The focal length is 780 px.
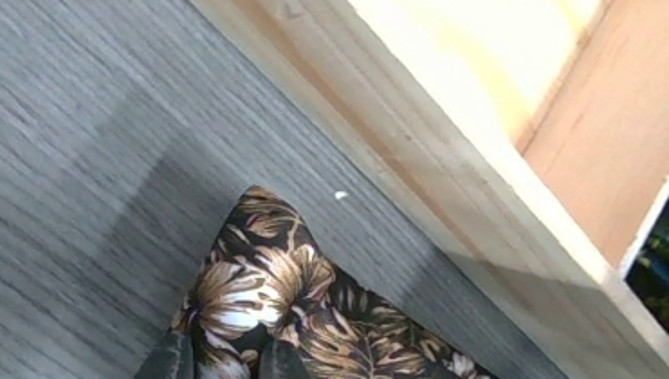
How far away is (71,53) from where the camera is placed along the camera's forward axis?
0.518 ft

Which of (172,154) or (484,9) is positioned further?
(484,9)

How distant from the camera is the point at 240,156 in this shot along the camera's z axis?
0.184 metres

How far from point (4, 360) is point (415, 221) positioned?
0.366ft

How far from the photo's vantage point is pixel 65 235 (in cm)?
16.0

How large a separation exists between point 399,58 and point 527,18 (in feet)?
0.318

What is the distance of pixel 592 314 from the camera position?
0.662 ft

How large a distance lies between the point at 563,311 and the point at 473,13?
82 millimetres

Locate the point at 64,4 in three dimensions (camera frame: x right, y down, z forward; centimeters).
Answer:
(-5.5, -3.8, 15.7)

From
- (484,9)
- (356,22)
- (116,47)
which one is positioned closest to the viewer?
(356,22)

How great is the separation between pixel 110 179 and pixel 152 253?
0.77 inches

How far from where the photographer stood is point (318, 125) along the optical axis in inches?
7.62

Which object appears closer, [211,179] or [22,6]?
[22,6]

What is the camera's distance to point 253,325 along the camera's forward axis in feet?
0.441

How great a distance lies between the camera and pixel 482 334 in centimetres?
23.9

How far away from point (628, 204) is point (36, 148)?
0.139 meters

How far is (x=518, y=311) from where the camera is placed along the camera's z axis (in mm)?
231

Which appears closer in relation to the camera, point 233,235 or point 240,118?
point 233,235

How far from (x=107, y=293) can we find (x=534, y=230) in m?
0.095

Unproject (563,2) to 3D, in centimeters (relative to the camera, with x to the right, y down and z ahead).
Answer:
(6.4, -5.3, 23.8)

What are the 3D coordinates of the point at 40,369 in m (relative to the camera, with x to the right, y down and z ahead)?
(-0.063, 0.038, 0.159)

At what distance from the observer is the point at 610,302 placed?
18.9cm

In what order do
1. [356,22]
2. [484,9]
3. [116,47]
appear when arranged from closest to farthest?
1. [356,22]
2. [116,47]
3. [484,9]
